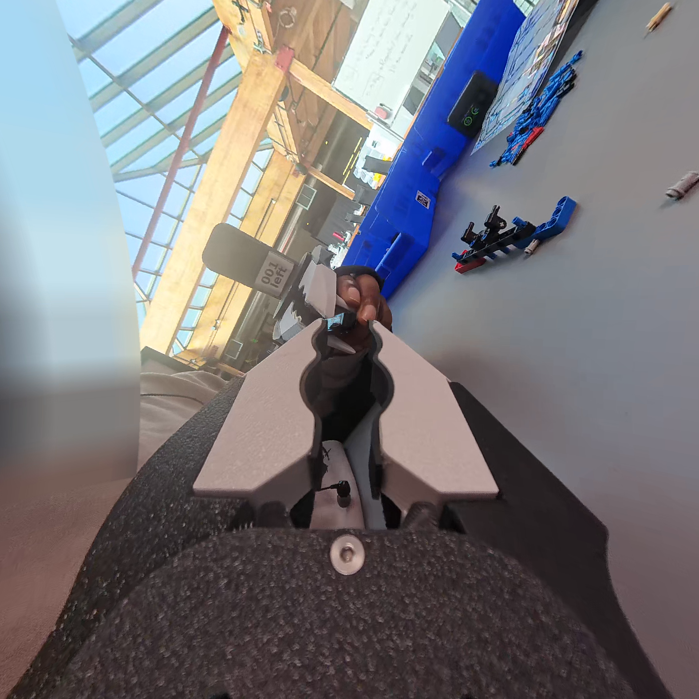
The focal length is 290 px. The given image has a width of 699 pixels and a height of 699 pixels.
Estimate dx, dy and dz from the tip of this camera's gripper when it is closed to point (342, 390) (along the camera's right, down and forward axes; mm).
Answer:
(-9, 68, 232)

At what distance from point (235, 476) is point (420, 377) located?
0.061 metres

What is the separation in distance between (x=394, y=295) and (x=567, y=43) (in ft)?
1.176

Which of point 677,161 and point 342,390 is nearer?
point 677,161

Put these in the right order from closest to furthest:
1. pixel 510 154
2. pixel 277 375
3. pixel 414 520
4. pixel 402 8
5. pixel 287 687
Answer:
pixel 287 687
pixel 414 520
pixel 277 375
pixel 510 154
pixel 402 8

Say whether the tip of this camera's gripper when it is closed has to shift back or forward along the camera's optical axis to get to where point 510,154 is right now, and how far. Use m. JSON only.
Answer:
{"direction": "forward", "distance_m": 0.169}

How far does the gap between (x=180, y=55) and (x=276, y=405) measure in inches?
292.90

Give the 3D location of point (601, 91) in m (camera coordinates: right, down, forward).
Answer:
(0.192, -0.197, 0.224)

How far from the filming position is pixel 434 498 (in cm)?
6.3

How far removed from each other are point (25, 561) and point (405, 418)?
223 mm

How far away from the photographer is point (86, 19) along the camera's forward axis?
3796mm

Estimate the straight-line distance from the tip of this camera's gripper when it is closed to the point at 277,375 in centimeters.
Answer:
6.5

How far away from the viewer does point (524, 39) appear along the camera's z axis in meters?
0.413

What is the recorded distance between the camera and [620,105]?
0.638 ft

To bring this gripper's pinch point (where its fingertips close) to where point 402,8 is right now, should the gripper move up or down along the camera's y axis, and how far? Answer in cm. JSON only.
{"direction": "up", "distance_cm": 270.0}

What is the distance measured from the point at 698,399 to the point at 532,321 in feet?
0.292

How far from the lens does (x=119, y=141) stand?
4.942m

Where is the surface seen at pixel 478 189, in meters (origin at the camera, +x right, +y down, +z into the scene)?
(0.166, -0.205, 0.376)

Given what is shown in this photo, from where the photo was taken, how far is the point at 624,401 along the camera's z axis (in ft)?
0.363

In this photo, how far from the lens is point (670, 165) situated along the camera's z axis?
5.50 inches

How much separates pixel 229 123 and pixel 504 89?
5.982m

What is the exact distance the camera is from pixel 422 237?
46.2cm

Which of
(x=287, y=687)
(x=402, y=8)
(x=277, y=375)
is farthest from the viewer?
(x=402, y=8)

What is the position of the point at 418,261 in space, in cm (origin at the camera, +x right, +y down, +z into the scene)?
(11.2, -14.3, 47.8)

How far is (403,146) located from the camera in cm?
59.7
